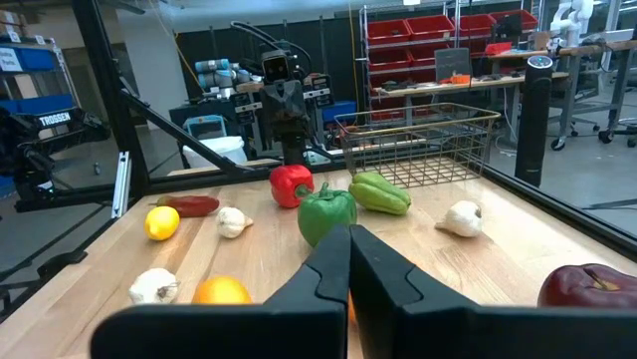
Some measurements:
To put the white garlic bulb located at (461, 222) at the image centre by sliding the object itself, should it move left or right?
[A] right [B] left
-> B
From the camera's view, the space between the white garlic bulb located at (461, 222) and the green pepper located at (328, 207) lies on which side of the green pepper located at (328, 207), right or left?
[A] left [B] right
-> B
